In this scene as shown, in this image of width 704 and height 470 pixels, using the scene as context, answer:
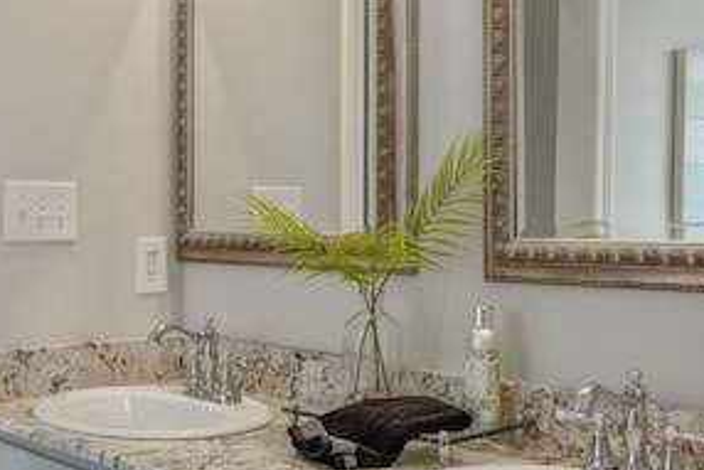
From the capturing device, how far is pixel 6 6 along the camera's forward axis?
79.0 inches

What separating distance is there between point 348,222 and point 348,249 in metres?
0.16

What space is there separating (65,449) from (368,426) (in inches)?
20.3

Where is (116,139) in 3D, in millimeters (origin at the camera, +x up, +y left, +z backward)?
(210, 514, -2212)

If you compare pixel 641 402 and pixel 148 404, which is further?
pixel 148 404

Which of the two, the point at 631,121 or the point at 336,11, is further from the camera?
the point at 336,11

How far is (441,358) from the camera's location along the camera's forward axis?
1.85 metres

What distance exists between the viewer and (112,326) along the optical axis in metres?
2.21

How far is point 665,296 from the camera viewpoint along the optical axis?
1556mm

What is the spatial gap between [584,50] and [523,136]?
17 cm

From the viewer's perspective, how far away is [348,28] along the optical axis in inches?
78.5

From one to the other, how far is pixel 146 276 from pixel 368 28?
0.76 meters

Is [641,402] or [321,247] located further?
[321,247]

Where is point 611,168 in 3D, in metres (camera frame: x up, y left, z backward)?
(0.10, -0.39, -1.63)

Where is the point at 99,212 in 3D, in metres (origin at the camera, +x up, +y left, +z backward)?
(0.05, 0.54, -2.18)

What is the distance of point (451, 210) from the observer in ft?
5.94

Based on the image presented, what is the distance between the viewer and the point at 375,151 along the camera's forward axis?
76.4 inches

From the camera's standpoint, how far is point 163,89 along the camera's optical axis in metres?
2.30

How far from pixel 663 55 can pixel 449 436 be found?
2.13 ft

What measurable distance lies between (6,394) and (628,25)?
4.37 feet

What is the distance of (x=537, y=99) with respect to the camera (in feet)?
5.60
